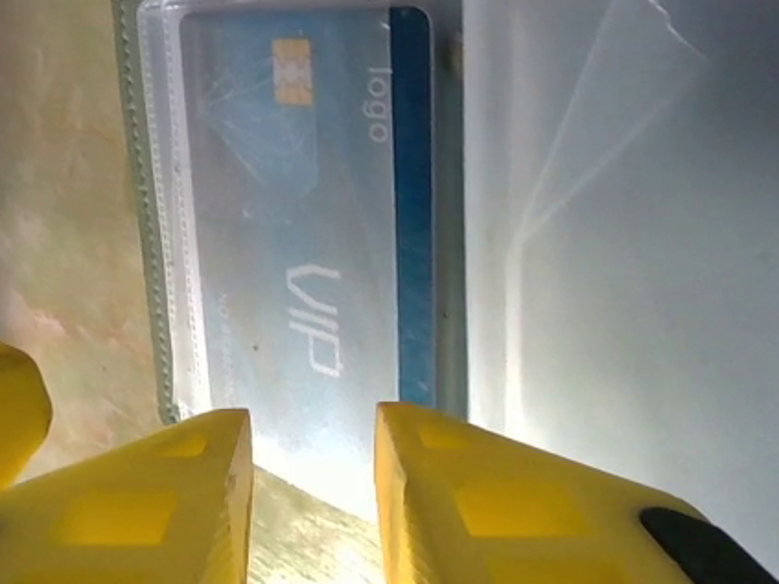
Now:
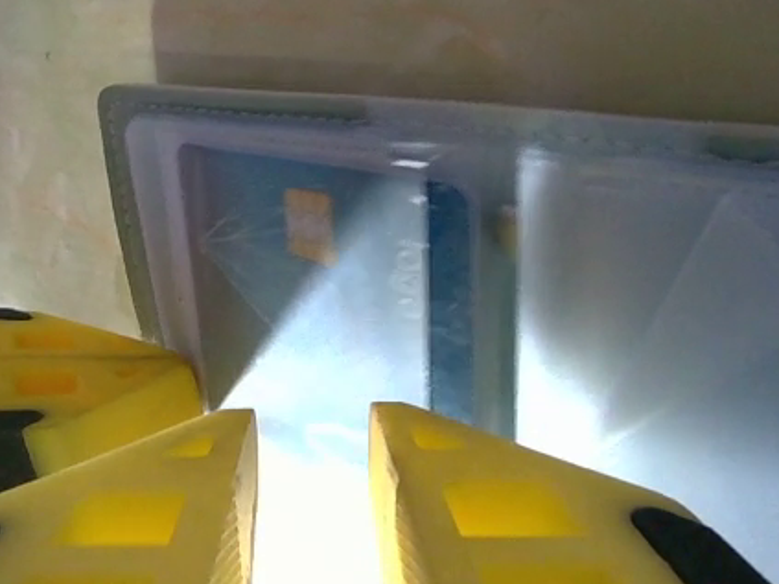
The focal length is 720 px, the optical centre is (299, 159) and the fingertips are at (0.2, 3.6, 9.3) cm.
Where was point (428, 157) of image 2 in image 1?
out of view
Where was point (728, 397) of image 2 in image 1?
[634, 164]
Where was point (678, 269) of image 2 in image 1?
[589, 48]
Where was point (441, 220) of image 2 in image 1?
[402, 45]
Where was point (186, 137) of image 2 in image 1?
[188, 8]
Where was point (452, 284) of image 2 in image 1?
[412, 104]
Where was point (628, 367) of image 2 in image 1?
[552, 150]
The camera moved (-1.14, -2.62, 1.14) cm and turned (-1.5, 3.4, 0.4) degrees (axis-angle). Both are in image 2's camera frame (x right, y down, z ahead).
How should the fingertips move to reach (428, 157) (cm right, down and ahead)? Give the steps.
Match in image 1: out of view, so can't triangulate
Estimated depth: about 9.4 cm
Right of the camera = (x - centre x) * depth / focal length = (428 - 299) * 9.4 / 720 = 1.7 cm
Down from the camera = (y - centre y) * depth / focal length = (157 - 159) * 9.4 / 720 = 0.0 cm
Offset = (right, down, depth) - fingertips = (1.7, 0.0, 9.4) - (0.2, 3.6, 9.3) = (1.5, -3.6, 0.1) cm
Between the fingers? no
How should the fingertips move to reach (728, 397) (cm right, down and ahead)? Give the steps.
Match in image 1: (634, 164)
Lens distortion: small
Without the rotation = (634, 164) rotated by (1.5, -3.4, -0.4) degrees = (583, 143)
Shift in y = 143 - 397 = -254 px
Pixels from centre = 143 - 159 = -16 px
Depth = (focal length * move down - pixels from centre * move ahead) / shift = (720 * (-2.62) - (-16) * 1.14) / (-254) = (-1886.4 - (-18.24)) / (-254) = -1868.16 / (-254) = 7.4 cm
Right of the camera = (x - centre x) * depth / focal length = (728 - 299) * 7.4 / 720 = 4.4 cm
Down from the camera = (y - centre y) * depth / focal length = (397 - 159) * 7.4 / 720 = 2.4 cm
Offset = (right, down, depth) - fingertips = (4.4, 2.4, 7.4) - (0.2, 3.6, 9.3) = (4.2, -1.2, -1.9) cm
Between the fingers? maybe
